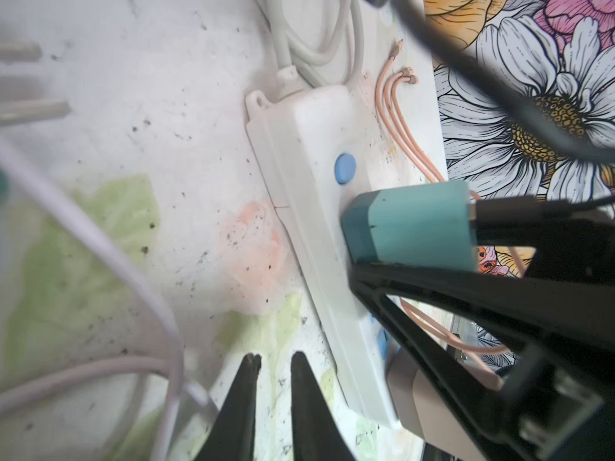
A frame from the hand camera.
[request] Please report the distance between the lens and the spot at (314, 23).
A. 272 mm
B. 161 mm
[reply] B
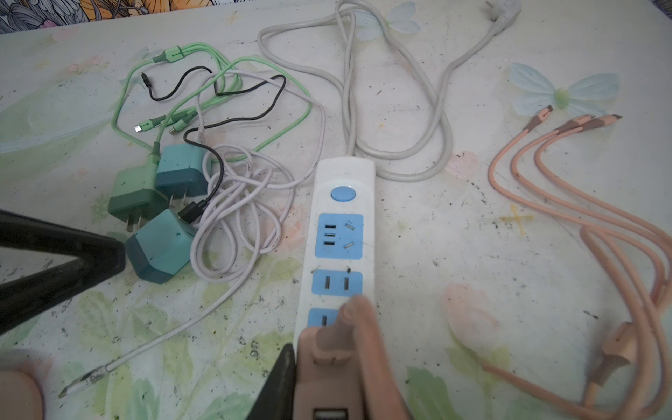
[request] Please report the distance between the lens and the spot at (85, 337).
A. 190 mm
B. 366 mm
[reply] A
